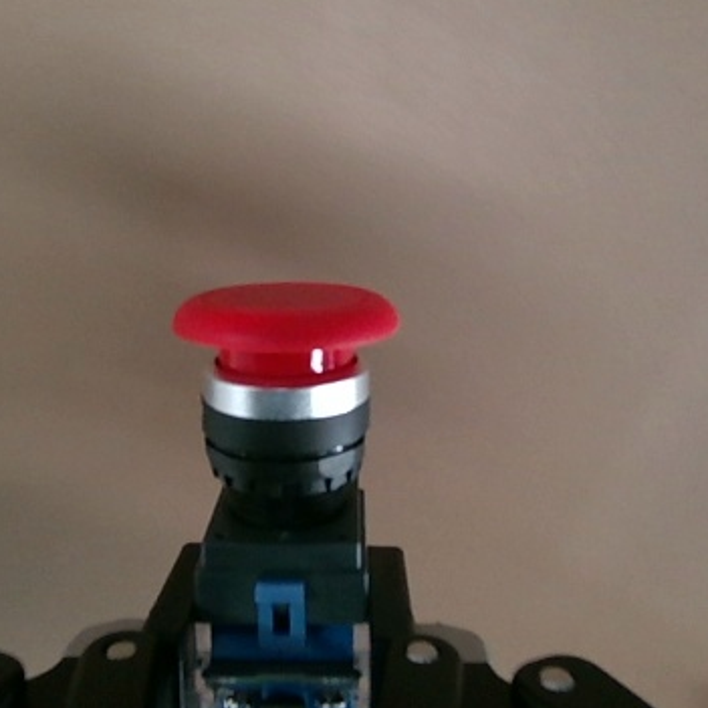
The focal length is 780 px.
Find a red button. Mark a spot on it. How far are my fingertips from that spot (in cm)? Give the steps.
Where the fingertips would meet: pixel (296, 595), depth ≈ 16.4 cm
Red button: pixel (287, 333), depth ≈ 12.5 cm
Ahead = object depth - fingertip depth = 12.5 - 16.4 = -3.9 cm
Right of the fingertips ≈ 0.1 cm
Down from the fingertips ≈ -5.6 cm
Straight-line distance = sqrt(ahead^2 + right^2 + down^2) = sqrt((-3.9)^2 + 0.1^2 + (-5.6)^2) = 6.8 cm
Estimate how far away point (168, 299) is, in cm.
34.4
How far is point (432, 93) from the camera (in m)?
0.33
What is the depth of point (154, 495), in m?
0.37
